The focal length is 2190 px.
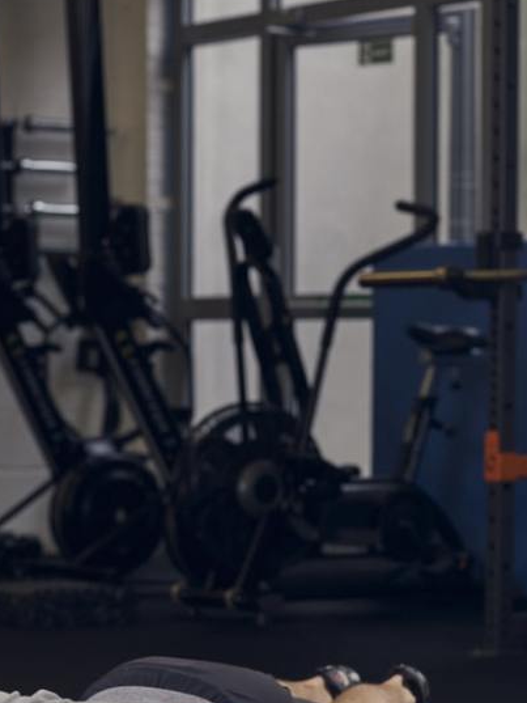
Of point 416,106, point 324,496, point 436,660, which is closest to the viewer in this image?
point 436,660

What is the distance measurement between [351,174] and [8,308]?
212cm

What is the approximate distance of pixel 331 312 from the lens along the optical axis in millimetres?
6872

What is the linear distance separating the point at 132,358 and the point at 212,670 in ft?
14.8

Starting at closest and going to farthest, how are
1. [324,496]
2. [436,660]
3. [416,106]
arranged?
[436,660]
[324,496]
[416,106]

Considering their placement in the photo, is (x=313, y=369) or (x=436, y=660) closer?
(x=436, y=660)

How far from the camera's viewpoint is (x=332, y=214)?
9.60 meters

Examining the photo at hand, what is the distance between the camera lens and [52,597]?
22.1ft

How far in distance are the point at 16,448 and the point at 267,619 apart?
2989 mm

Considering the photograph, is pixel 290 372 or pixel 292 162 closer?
pixel 290 372

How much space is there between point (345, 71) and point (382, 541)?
2873mm

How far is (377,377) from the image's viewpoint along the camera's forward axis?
8.27 meters

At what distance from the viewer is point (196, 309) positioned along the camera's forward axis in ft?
33.0

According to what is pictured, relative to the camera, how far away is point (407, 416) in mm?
8101

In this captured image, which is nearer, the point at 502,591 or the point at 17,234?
the point at 502,591

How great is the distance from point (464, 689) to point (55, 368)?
4573 mm

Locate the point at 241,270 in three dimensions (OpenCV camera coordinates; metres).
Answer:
(-0.07, -0.26, 7.05)

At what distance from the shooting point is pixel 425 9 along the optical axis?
8.90 meters

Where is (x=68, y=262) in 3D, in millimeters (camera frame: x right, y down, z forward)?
(-715, -327, 8017)

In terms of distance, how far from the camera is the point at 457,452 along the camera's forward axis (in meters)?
7.90

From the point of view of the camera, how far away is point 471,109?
29.1 feet

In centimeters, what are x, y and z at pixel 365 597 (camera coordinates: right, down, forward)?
(35, 84, 746)

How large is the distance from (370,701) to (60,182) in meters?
6.31
